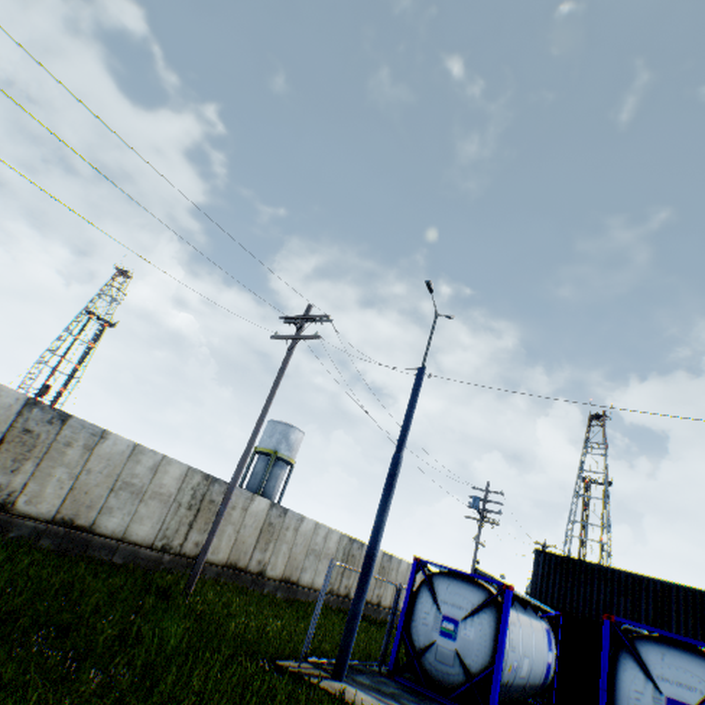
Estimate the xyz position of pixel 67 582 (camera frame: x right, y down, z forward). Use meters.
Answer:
(-5.88, 4.73, 10.26)

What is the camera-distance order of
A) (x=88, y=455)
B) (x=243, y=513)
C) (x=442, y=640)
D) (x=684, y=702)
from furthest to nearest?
(x=243, y=513), (x=88, y=455), (x=442, y=640), (x=684, y=702)

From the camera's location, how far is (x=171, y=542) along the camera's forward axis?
17.7m

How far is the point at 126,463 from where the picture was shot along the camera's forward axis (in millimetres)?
16233

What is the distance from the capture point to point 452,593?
13.3 meters

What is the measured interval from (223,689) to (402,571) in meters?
26.4

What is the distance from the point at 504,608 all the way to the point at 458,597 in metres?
1.30

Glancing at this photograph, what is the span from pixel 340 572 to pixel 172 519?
1163cm

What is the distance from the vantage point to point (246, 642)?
10.5 metres

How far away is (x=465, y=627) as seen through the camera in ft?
41.4

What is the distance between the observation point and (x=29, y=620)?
305 inches

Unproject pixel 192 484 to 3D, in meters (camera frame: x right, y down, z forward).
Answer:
(-6.02, 4.96, 18.33)

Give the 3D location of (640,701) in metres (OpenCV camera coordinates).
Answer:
(6.22, 7.46, 10.19)

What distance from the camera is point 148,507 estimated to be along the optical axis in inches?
666

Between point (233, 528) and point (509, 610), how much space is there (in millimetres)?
11770

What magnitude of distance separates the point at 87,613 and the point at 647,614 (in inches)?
939

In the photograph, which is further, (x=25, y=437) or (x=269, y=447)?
(x=269, y=447)

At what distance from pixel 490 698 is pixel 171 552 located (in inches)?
460

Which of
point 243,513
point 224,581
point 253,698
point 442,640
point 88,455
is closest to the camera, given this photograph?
point 253,698

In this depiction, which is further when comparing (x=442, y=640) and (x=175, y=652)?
(x=442, y=640)

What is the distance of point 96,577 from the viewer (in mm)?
11655

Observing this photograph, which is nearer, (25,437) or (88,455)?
(25,437)

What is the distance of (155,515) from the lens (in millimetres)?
17155
